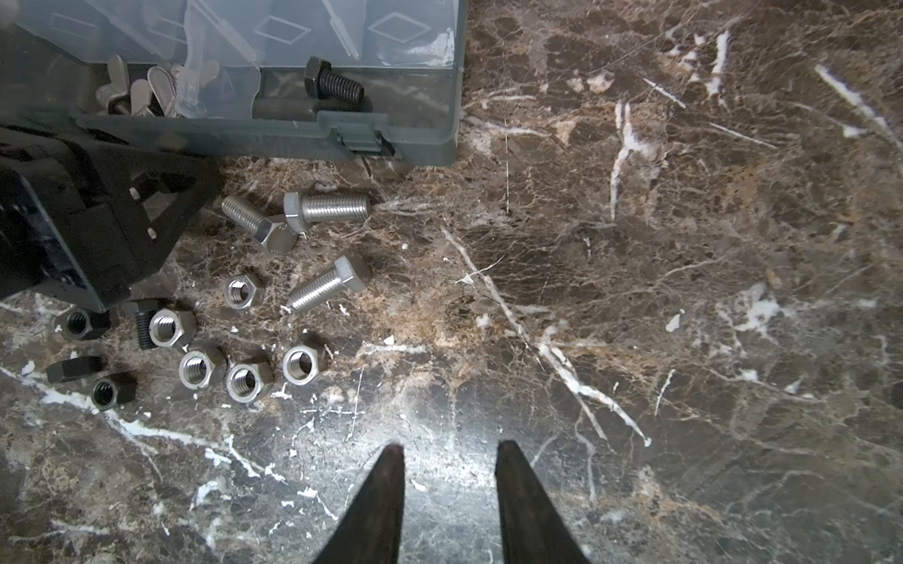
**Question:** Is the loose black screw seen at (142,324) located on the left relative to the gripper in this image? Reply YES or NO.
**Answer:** YES.

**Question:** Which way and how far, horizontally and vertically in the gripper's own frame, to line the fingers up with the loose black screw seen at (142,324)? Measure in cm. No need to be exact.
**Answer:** 21 cm to the left / 3 cm down.

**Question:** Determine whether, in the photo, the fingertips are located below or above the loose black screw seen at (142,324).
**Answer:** Below.

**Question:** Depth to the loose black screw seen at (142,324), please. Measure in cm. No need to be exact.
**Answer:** 21 cm.

